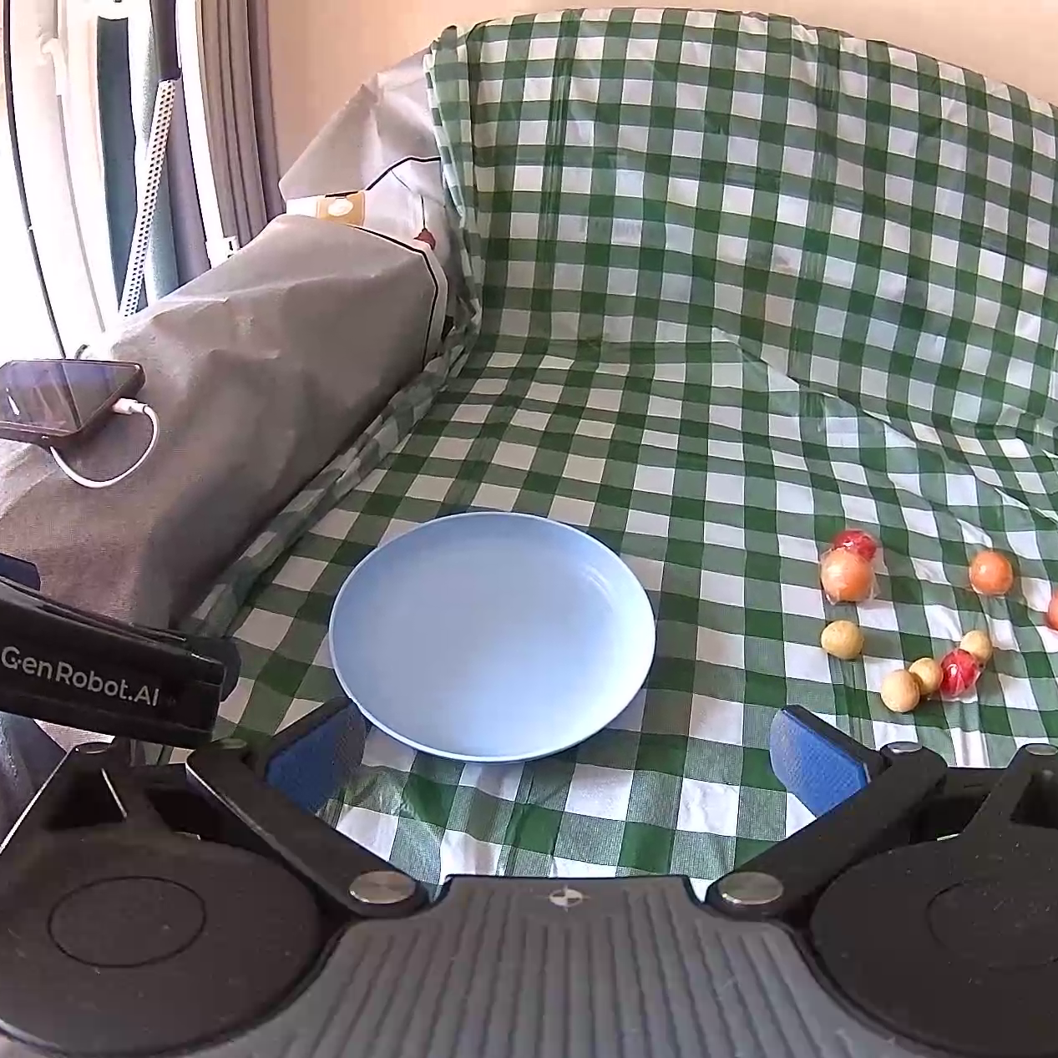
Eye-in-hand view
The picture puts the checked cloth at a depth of 60.1 cm.
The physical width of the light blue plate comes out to 19.3 cm.
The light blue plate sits 38.5 cm from the camera.
